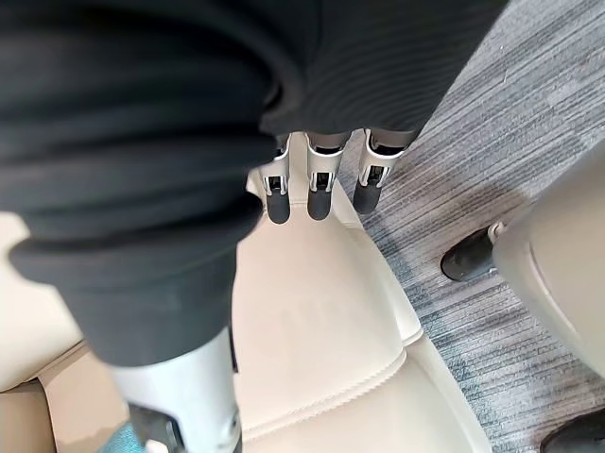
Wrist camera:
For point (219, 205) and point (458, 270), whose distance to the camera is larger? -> Point (458, 270), I'd say.
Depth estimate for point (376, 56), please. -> I'd estimate 0.060 m.
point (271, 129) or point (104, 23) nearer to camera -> Point (104, 23), I think.
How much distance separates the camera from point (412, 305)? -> Roughly 0.565 m.
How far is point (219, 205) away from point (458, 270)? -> Somewhere around 0.544 m.
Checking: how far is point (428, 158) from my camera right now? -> It's about 0.553 m away.
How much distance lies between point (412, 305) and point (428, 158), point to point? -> approx 0.290 m
